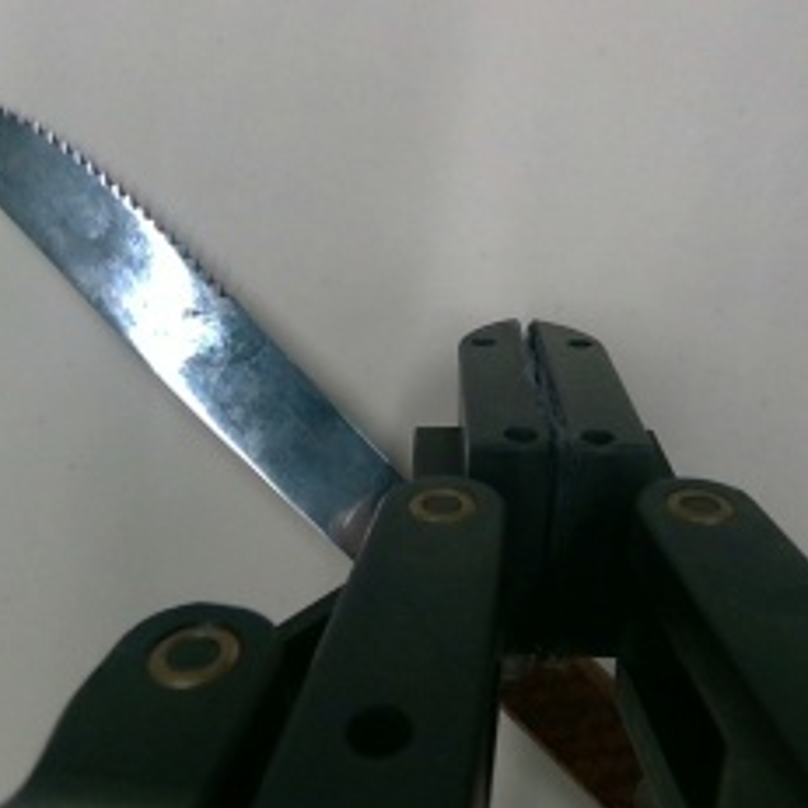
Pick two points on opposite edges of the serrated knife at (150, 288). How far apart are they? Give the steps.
Actual size ≈ 1.3 cm
Opposite edges: (116, 323), (183, 257)
Size in the image = sqrt((183 - 116)^2 + (323 - 257)^2) = 94 px
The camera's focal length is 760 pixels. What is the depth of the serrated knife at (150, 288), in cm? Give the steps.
Distance = focal length * actual size / size in the image = 760 * 1.3 / 94 = 10.5 cm
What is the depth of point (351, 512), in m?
0.11
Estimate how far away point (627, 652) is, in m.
0.08
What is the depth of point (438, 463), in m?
0.09
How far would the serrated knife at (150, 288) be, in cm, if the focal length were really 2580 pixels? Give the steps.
Distance = focal length * actual size / size in the image = 2580 * 1.3 / 94 = 35.7 cm
